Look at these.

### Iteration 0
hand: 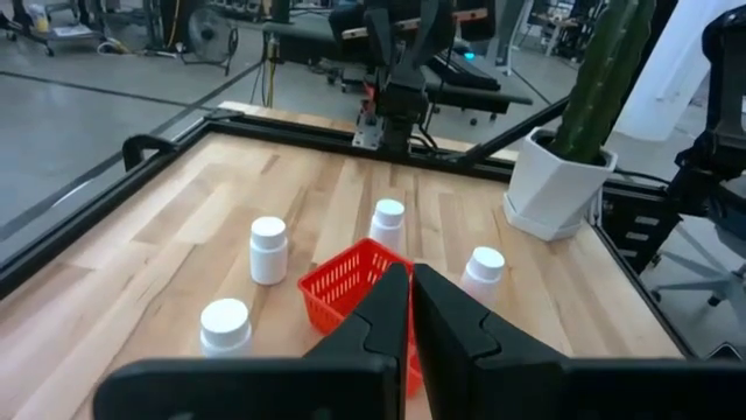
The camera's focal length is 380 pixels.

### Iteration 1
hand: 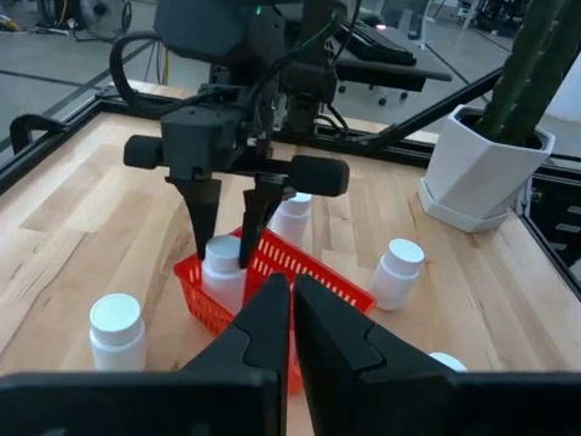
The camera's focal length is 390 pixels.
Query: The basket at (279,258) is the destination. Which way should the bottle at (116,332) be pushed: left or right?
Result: right
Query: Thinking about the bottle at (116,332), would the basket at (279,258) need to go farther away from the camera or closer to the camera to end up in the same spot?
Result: closer
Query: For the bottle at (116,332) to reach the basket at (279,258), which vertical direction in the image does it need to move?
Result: up
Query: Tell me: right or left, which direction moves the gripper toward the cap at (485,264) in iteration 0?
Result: right
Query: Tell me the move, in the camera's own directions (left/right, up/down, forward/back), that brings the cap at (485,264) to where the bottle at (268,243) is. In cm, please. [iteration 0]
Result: left 23.2 / up 2.4 / back 1.2
